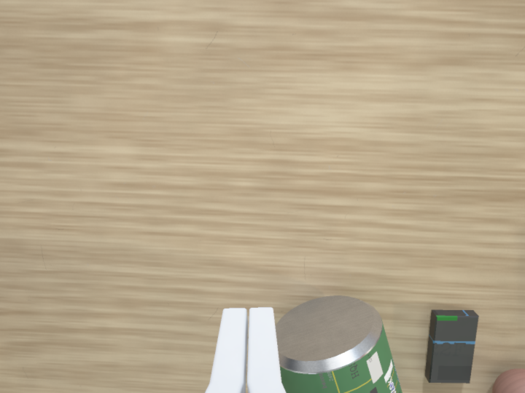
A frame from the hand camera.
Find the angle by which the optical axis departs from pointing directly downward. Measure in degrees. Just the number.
14
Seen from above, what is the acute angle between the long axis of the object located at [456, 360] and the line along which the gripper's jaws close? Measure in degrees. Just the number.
89
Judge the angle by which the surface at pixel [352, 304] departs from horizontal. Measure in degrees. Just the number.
90
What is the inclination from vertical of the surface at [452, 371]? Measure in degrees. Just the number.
90
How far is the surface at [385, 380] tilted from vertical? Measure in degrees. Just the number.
43
